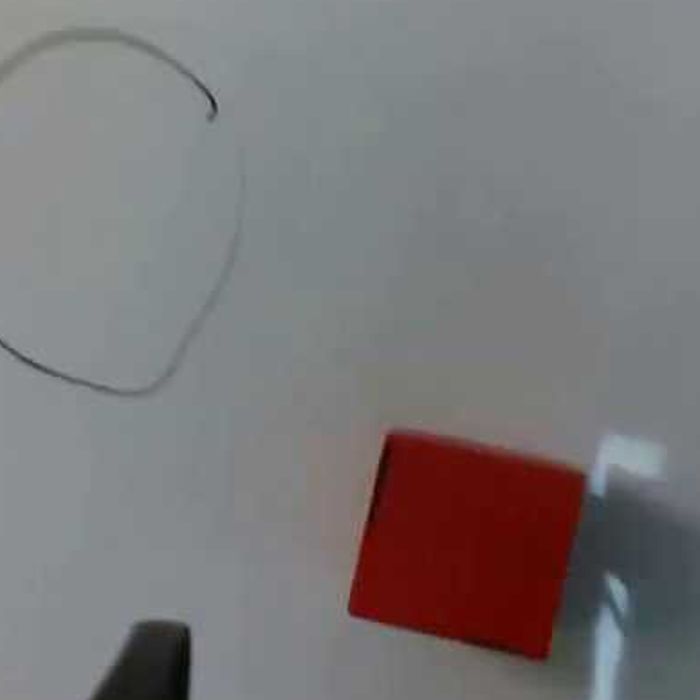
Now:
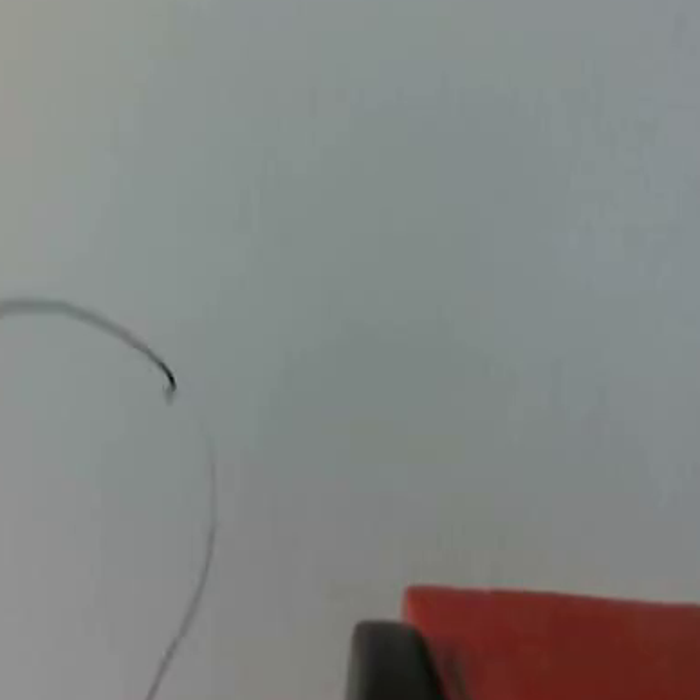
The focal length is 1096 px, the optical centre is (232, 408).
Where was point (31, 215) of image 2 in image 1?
out of view
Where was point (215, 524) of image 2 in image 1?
[243, 226]
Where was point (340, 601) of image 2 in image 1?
[348, 298]
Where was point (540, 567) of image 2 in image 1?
[528, 275]
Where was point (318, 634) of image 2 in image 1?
[327, 325]
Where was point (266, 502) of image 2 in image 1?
[289, 208]
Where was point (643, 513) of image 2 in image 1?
[629, 229]
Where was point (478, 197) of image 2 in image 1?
out of view
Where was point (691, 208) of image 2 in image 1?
out of view
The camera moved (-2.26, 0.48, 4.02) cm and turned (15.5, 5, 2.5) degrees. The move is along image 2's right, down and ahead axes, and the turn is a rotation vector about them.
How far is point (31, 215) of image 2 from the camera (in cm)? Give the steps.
Same point in image 1: out of view, so can't triangulate
Estimated depth ≈ 34.3 cm
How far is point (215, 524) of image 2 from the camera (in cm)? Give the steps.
Same point in image 1: (243, 226)
Lens distortion: small
Corrected for the turn = (243, 226) rotated by (-15.5, -5, -2.5) degrees = (145, 526)
Shift in x = 145 - 215 = -70 px
Pixels from centre = 145 - 232 = -87 px
Depth = (focal length * move right - pixels from centre * move ahead) / shift = (1096 * (-2.26) - (-87) * 4.02) / (-70) = (-2476.96 - (-349.74)) / (-70) = -2127.22 / (-70) = 30.4 cm
